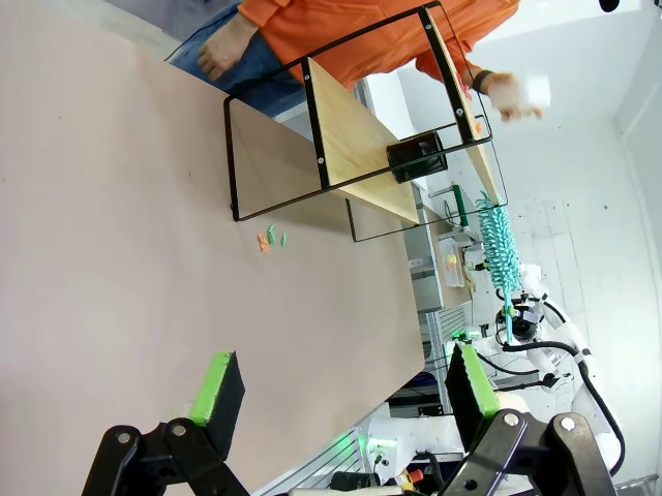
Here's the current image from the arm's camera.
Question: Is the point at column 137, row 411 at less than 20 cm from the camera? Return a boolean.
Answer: False

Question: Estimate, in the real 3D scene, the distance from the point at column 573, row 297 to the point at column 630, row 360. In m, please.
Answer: Between the point at column 573, row 297 and the point at column 630, row 360, the distance is 0.725 m.

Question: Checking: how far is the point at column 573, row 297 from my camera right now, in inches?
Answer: Along the camera's viewing axis, the point at column 573, row 297 is 98.6 in out.

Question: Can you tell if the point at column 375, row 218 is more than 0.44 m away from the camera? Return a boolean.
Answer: True

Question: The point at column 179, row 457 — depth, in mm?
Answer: The range from the camera to the point at column 179, row 457 is 82 mm.

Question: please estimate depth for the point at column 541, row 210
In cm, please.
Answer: The camera is separated from the point at column 541, row 210 by 269.5 cm.

